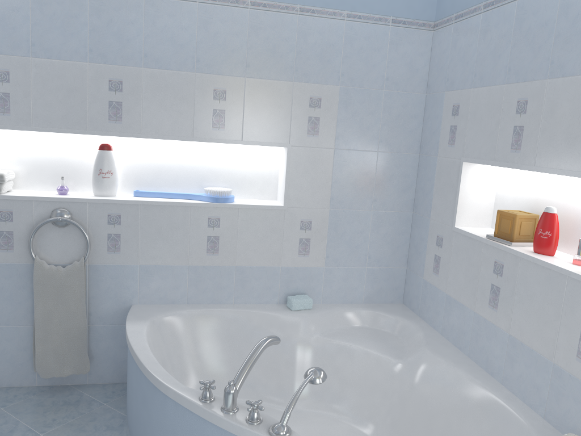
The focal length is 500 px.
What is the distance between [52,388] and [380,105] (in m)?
2.31

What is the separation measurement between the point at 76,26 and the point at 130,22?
0.80 ft

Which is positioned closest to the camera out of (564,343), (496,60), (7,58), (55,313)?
(564,343)

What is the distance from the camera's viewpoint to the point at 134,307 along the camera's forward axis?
8.62 ft

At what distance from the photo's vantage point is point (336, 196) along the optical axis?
110 inches

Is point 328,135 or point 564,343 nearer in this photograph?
point 564,343

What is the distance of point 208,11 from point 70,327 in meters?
1.73

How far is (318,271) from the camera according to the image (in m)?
2.85

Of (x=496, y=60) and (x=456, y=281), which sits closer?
(x=496, y=60)

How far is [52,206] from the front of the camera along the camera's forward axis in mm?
2503

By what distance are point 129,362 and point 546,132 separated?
1992 mm

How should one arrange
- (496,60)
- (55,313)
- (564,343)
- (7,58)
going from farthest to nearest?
(55,313) > (7,58) > (496,60) > (564,343)

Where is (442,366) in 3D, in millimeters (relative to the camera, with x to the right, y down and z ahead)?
(680, 662, 2246)

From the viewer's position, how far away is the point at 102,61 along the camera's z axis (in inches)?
95.7

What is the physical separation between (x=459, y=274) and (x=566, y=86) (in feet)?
3.23

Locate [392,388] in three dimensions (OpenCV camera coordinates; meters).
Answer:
(0.48, 0.81, 2.38)

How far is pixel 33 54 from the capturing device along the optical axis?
7.76 ft

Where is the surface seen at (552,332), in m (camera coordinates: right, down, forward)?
(0.94, 0.41, 1.80)

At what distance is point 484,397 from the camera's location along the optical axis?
6.64 ft

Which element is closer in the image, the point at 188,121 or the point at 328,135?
the point at 188,121

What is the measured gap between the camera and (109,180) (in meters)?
2.62

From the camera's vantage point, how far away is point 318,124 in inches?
106

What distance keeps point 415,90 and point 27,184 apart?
7.02 ft
